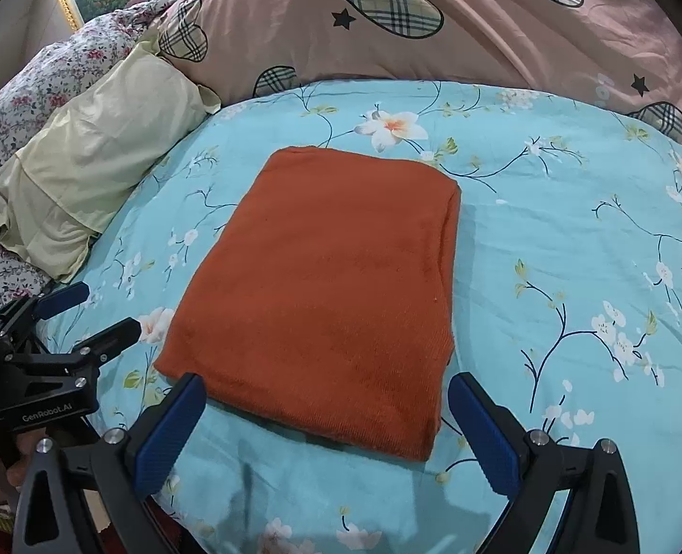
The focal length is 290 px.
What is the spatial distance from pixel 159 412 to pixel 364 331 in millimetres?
132

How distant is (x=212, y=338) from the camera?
211 mm

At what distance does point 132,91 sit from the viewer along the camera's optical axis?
0.423 meters

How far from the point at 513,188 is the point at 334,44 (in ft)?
1.346

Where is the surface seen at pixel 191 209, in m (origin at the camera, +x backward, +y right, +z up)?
(-0.395, -0.226, 0.105)

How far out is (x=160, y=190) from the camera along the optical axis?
47.5cm

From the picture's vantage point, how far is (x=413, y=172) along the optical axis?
28.1 centimetres

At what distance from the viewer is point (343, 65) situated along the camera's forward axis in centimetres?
44.7

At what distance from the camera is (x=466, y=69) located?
0.372 meters

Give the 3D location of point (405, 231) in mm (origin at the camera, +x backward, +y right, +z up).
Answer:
(-236, 53, 37)

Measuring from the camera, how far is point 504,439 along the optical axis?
67 millimetres

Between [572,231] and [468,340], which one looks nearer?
[468,340]

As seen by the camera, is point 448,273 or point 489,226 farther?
point 489,226

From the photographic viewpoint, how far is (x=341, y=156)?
0.329 metres

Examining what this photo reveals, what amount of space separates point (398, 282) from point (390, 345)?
2.10 inches

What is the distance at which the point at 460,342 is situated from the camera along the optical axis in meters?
0.188

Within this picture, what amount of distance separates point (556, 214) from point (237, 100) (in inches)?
27.17

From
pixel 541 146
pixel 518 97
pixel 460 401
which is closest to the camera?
pixel 460 401

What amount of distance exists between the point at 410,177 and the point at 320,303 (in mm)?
162

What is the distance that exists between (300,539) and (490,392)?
0.508ft

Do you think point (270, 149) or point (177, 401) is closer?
point (177, 401)

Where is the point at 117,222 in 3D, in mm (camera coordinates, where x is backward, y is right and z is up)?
(-447, -439, 115)

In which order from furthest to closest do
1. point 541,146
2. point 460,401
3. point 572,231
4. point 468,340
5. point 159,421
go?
point 541,146
point 572,231
point 468,340
point 460,401
point 159,421
